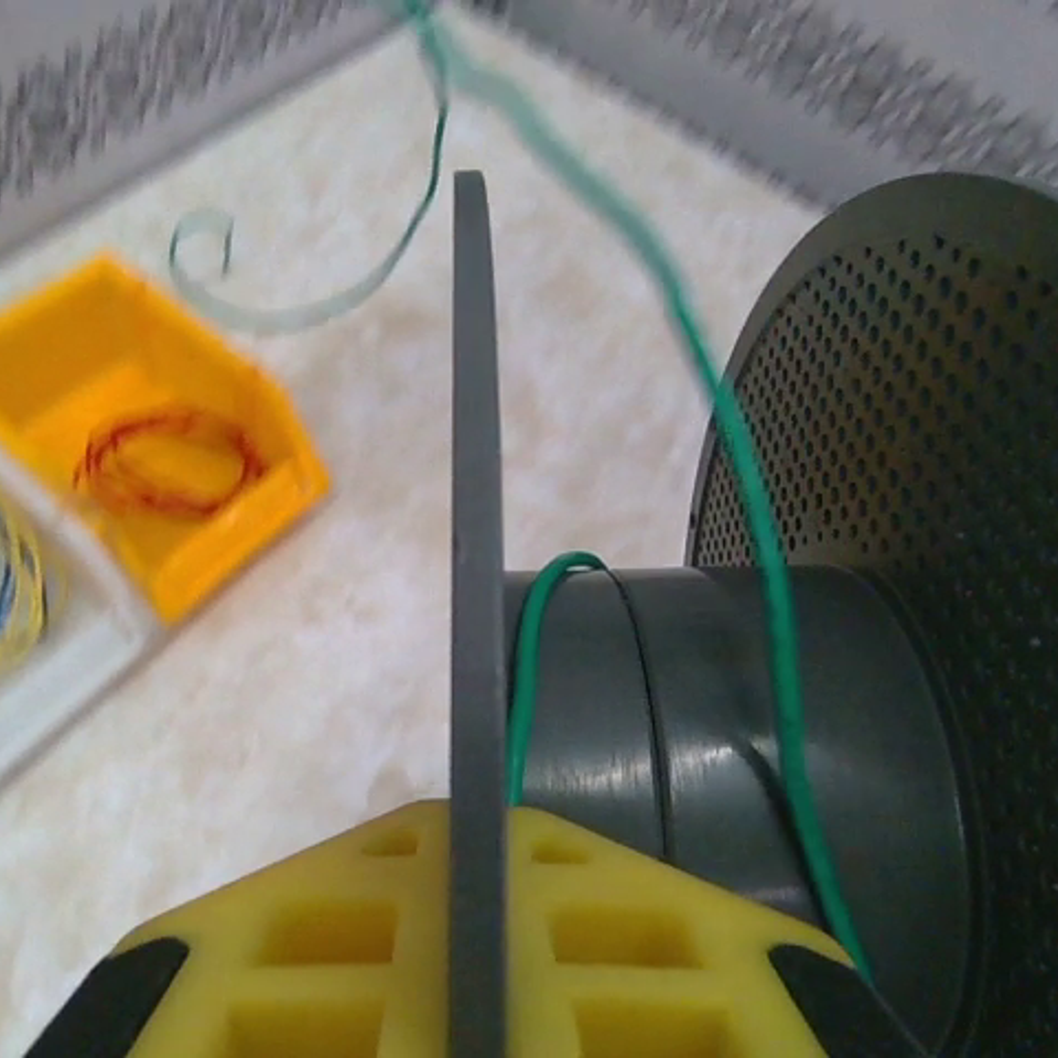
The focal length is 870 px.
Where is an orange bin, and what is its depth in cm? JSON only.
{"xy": [98, 351], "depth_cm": 51.8}
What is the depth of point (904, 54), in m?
0.650
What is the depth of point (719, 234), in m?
0.681
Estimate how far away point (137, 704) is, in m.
0.443
